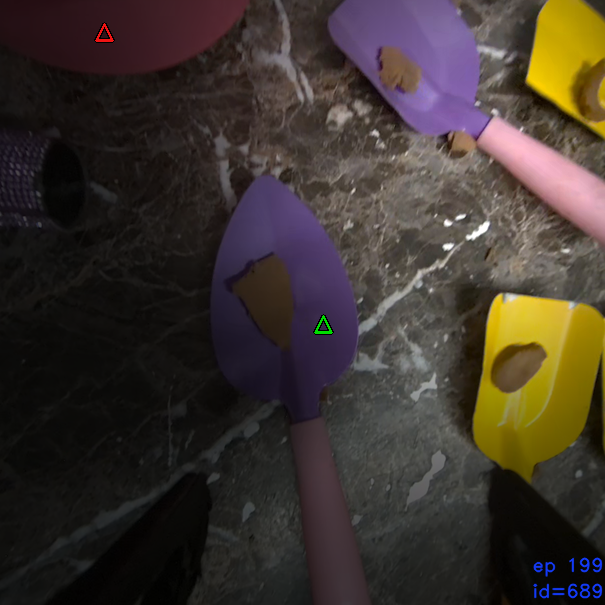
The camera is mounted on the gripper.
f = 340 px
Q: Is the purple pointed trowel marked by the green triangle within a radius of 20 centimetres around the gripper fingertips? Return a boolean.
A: true
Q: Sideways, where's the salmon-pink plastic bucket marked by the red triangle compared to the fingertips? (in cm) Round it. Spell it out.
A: ten centimetres to the left
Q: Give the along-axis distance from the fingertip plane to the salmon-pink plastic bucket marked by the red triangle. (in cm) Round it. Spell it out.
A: eleven centimetres
